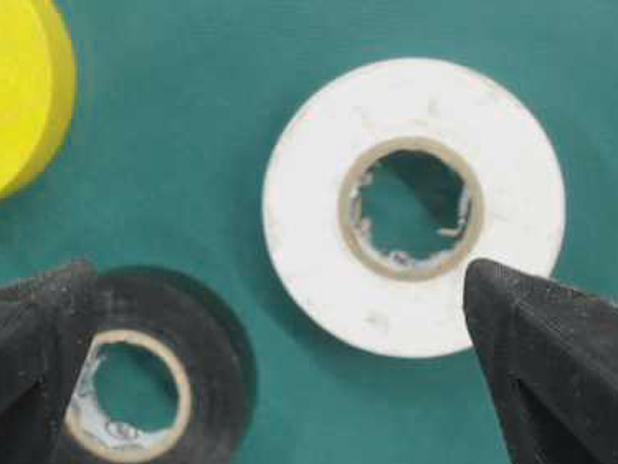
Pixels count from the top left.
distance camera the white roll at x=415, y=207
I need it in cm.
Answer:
About 28.4 cm
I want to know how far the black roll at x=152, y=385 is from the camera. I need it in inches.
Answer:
About 11.8 in
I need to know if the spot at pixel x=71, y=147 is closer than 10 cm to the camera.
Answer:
No
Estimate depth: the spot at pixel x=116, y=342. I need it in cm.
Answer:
About 30.0 cm
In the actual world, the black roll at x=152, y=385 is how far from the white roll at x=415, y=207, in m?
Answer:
About 0.091 m
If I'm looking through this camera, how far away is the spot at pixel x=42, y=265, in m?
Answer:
About 0.301 m
